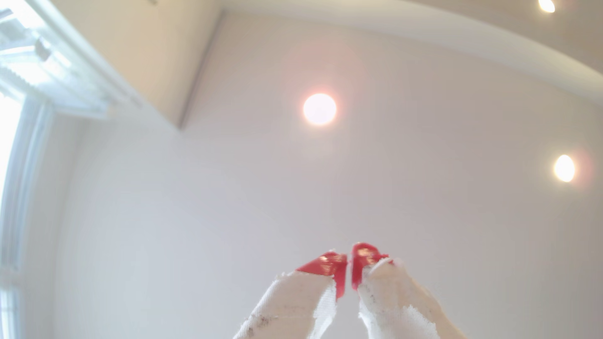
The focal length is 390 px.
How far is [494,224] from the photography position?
2.947 ft

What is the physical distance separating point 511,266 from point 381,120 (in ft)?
1.705

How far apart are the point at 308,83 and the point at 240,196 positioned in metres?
0.337

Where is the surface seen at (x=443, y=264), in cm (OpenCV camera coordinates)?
(31.1, 21.6, 89.3)

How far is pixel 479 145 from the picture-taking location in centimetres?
93.1

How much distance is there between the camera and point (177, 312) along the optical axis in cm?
91.9

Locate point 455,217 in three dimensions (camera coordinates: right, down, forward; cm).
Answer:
(34.5, 10.0, 90.8)

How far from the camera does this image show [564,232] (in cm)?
88.1

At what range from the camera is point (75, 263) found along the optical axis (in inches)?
37.70

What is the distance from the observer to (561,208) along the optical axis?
2.925ft

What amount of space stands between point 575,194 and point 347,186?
0.694 meters

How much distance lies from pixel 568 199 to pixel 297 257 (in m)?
0.787

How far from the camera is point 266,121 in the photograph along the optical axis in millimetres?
968

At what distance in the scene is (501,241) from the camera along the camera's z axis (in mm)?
890

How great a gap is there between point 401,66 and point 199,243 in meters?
0.698

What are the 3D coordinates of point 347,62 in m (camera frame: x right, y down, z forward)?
(0.081, -0.303, 0.979)

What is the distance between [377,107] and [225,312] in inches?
25.53

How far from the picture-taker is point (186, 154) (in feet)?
3.181
